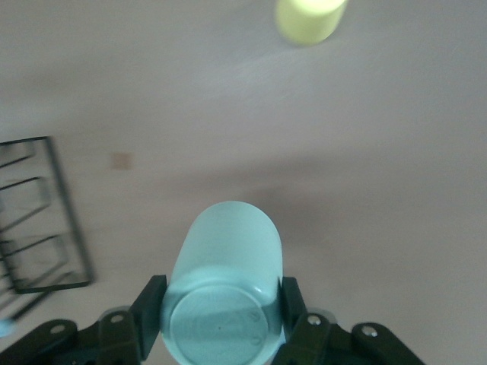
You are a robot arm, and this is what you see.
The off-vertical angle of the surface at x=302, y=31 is 8°.
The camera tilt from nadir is 14°.
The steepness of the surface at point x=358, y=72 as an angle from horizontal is 0°.
